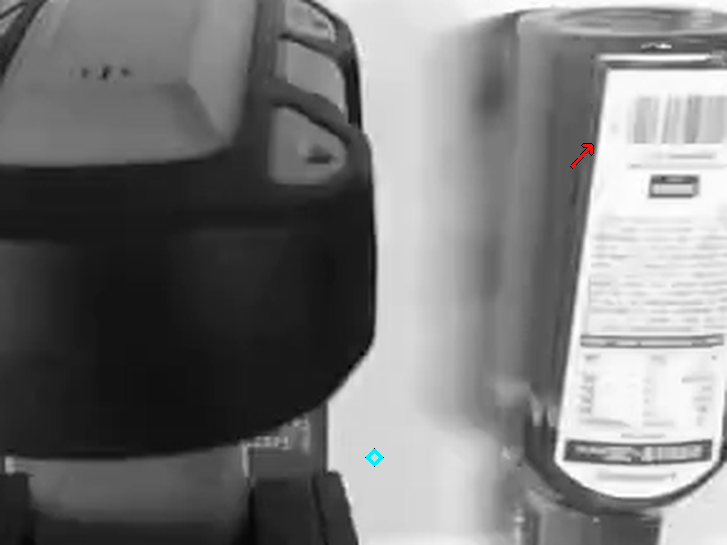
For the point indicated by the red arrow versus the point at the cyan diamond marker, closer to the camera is the point indicated by the red arrow.
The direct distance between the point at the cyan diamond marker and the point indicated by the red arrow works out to 144 mm.
